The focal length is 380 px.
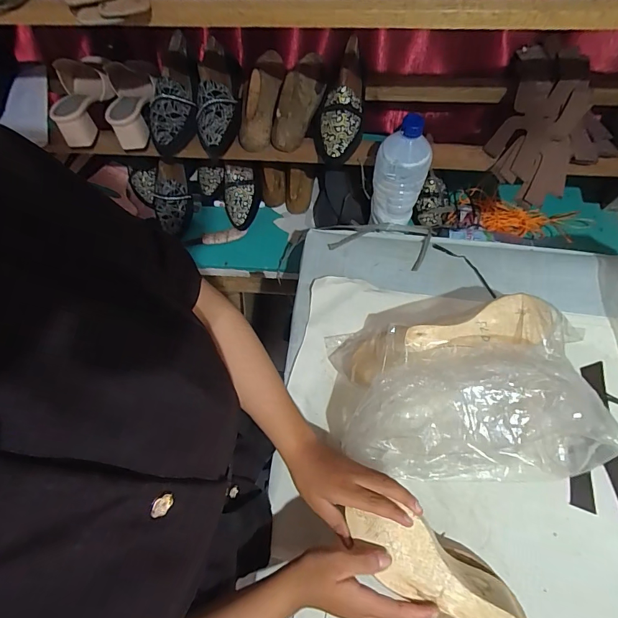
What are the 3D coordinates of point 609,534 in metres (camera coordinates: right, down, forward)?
(0.384, 0.288, 0.490)

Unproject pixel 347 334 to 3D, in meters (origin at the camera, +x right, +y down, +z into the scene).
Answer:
(0.061, 0.041, 0.605)

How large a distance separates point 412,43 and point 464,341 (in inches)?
23.77

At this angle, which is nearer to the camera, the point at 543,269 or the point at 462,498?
the point at 462,498

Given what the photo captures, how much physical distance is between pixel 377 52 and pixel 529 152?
35.4 cm

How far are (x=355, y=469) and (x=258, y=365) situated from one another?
162 millimetres

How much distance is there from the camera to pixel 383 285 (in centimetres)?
63.8

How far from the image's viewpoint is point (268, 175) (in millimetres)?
828

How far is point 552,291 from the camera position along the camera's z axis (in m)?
0.627

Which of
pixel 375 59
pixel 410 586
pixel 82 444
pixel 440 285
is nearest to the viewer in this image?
pixel 82 444

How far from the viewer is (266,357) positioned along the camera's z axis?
0.448 meters

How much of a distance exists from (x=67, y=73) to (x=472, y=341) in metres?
0.842

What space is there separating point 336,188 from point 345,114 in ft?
0.606

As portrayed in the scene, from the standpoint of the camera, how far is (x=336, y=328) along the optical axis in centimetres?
61.0

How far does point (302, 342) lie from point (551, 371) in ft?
1.106

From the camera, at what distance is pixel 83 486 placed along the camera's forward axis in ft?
0.637

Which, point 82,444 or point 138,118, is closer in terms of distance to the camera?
point 82,444

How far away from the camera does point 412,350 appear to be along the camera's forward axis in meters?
0.482

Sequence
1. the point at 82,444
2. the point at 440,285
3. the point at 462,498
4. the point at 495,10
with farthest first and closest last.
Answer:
1. the point at 440,285
2. the point at 462,498
3. the point at 495,10
4. the point at 82,444

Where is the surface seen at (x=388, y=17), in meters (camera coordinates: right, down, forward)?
(0.093, -0.341, 0.448)

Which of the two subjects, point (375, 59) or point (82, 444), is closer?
point (82, 444)

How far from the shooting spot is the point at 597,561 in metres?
0.480

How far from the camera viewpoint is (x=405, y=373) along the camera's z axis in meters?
0.441
